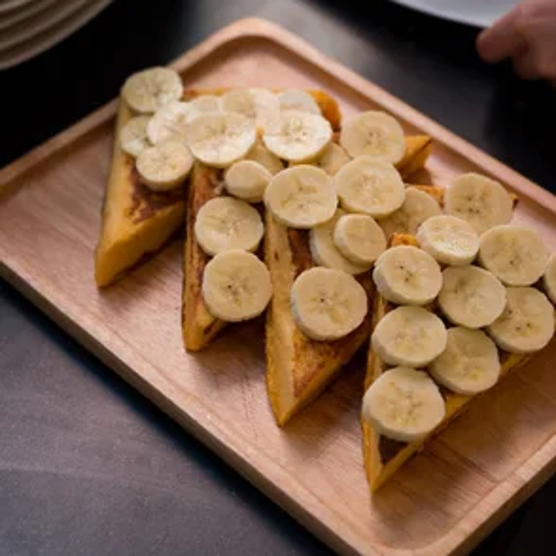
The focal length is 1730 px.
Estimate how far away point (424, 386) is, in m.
0.686
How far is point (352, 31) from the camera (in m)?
0.880
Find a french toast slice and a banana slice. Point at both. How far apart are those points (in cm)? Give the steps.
French toast slice: at (454, 403), depth ~ 69.2 cm
Banana slice: at (403, 405), depth ~ 67.9 cm
Offset in the image plane ~ 2.1 cm
Depth offset = 69.2 - 67.9 = 1.3 cm
Straight-line distance = sqrt(offset in the image plane**2 + depth offset**2) = sqrt(2.1**2 + 1.3**2) = 2.5 cm
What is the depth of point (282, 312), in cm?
71.7
